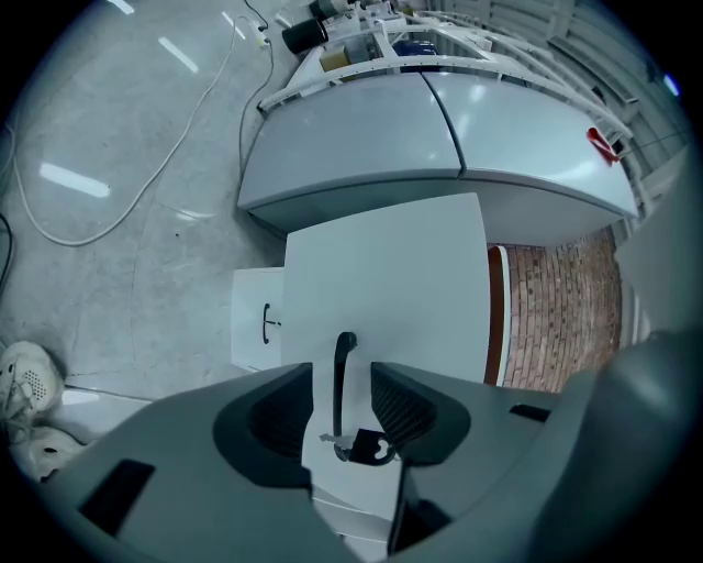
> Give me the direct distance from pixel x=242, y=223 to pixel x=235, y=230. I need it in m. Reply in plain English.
The 3D distance between pixel x=242, y=223 and pixel x=235, y=230 comes to 0.043 m.
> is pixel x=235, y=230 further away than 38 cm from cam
Yes.
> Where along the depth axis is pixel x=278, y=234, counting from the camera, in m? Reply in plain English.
From the lens, pixel x=278, y=234 is about 0.732 m away.
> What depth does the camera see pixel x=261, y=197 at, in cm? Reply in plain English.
Pixel x=261, y=197 has a depth from the camera of 44.3 cm.
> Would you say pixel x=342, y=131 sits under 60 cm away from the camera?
Yes.
